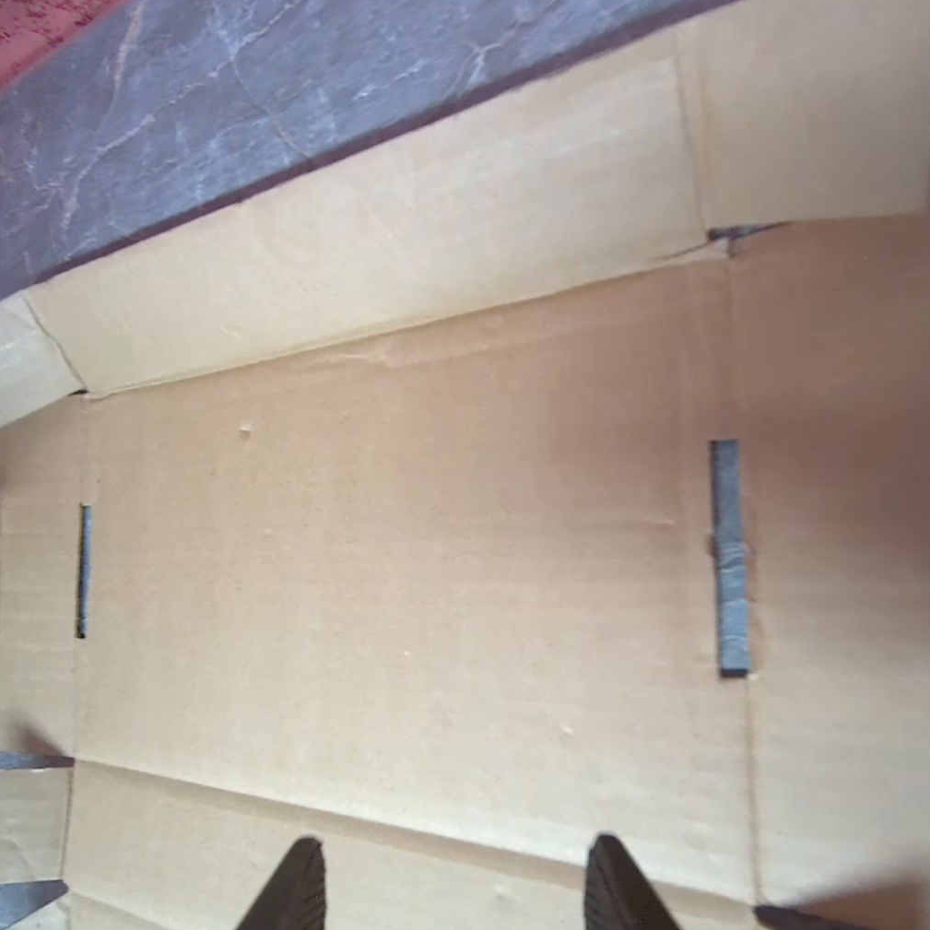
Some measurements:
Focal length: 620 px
> which way to nudge the arm for the box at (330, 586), left or right
Left
> Would a 20 cm advance of the TCP along its approach vector fall short of the box? Reply YES or NO.
NO
